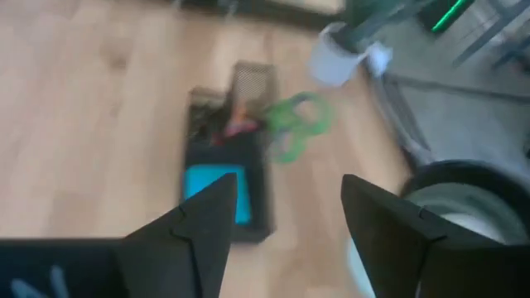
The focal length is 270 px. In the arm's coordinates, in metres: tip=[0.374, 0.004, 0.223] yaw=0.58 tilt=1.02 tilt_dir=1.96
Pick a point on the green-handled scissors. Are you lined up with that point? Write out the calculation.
Green-handled scissors: pixel (301, 127)
Where the gripper would land, going straight down: (211, 288)
Gap right in the image: about 0.121 m
Gap up in the image: about 0.252 m
Image right, in the arm's axes = (cos(yaw), sin(yaw)) = (cos(0.58), sin(0.58)) = (0.836, 0.548)
Image up, in the arm's axes = (-sin(yaw), cos(yaw)) = (-0.548, 0.836)
Move = gap right * image right + gap up * image up = 0.121 * (0.836, 0.548) + 0.252 * (-0.548, 0.836) = (-0.037, 0.277) m
Target = tip + move = (0.374, 0.004) + (-0.037, 0.277) = (0.337, 0.281) m
Distance to move = sqrt((-0.037)^2 + 0.277^2) = 0.279 m
Lined up (within 0.02 m)? 0.279 >= 0.02, so no
